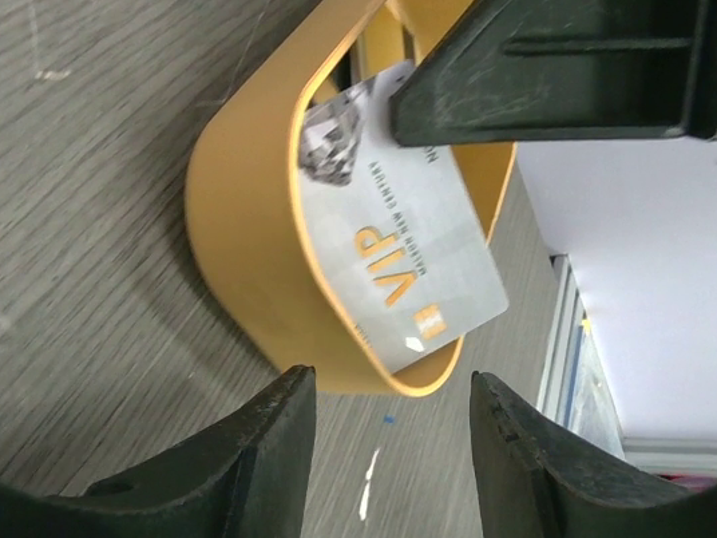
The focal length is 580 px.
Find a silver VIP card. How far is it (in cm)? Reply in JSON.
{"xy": [397, 241], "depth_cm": 16.7}
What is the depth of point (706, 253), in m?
0.48
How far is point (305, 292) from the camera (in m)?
0.14
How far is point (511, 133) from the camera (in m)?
0.16
